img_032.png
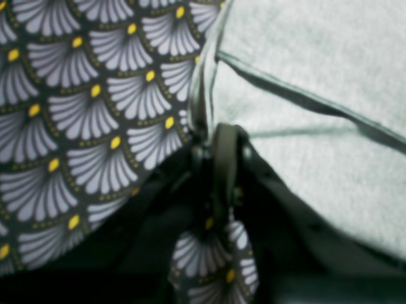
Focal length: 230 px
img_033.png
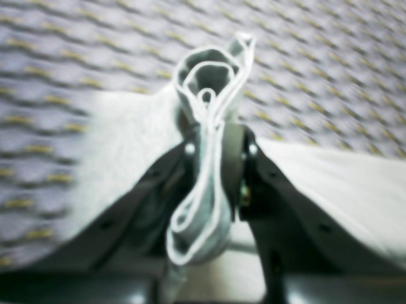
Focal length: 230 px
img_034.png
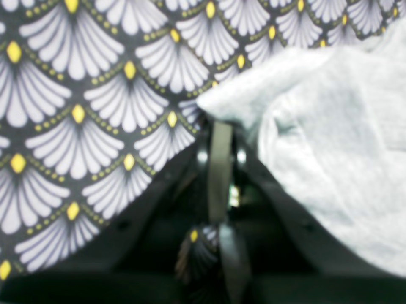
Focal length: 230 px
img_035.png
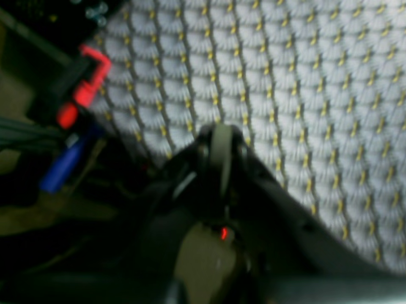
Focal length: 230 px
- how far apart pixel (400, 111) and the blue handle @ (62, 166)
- approx. 38.9 centimetres
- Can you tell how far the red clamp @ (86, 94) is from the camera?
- approx. 23.9 centimetres
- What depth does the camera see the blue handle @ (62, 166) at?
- approx. 28.3 centimetres
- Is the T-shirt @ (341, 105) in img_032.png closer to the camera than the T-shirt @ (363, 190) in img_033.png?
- yes
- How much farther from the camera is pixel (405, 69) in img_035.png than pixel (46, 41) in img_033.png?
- 5.2 centimetres
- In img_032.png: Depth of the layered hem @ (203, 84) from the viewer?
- approx. 11.8 centimetres
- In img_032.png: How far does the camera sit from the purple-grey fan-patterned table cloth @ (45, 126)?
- approx. 10.9 centimetres
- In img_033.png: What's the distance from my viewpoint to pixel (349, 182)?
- approx. 21.8 centimetres
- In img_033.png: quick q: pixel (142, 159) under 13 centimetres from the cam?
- no
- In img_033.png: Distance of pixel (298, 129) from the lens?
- approx. 22.0 centimetres
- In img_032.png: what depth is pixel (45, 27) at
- approx. 11.7 centimetres
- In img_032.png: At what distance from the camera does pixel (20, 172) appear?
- approx. 10.4 centimetres
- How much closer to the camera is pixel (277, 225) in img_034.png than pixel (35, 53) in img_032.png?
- 4.8 centimetres
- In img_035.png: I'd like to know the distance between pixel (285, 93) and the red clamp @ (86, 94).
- approx. 20.6 centimetres
